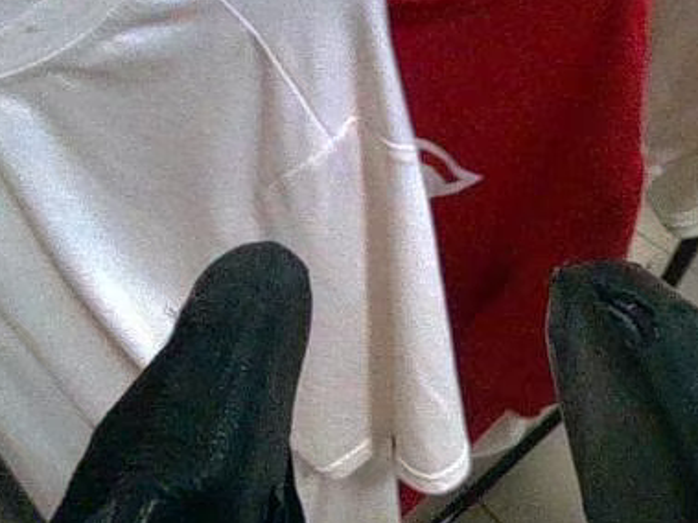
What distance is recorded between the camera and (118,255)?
0.33 m

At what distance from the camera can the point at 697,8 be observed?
0.39 metres

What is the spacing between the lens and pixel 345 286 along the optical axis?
325 mm

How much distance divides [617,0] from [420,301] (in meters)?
0.17

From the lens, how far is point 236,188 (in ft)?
1.00

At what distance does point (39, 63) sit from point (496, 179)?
0.25m

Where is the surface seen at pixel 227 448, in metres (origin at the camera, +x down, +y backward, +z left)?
(0.016, -0.065, 0.011)

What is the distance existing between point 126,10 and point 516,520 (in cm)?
81.4

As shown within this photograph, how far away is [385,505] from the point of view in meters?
0.50

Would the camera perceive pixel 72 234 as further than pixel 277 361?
Yes

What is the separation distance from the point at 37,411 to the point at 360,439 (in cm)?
17.4

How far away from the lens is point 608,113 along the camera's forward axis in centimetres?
36.9

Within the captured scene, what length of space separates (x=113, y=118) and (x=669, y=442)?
10.18 inches

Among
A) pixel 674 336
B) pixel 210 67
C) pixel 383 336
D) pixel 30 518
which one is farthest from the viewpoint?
pixel 30 518

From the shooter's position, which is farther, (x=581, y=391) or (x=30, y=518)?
(x=30, y=518)

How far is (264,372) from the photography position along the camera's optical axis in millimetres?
75

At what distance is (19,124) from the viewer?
284 mm

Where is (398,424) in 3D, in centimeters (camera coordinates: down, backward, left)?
(8.5, -38.9, -2.6)

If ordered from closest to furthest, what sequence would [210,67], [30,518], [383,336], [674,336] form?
[674,336], [210,67], [383,336], [30,518]

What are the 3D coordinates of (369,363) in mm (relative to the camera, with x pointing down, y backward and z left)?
(49, -361, -10)

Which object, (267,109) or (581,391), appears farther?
(267,109)

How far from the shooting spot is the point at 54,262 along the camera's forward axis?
33.0cm
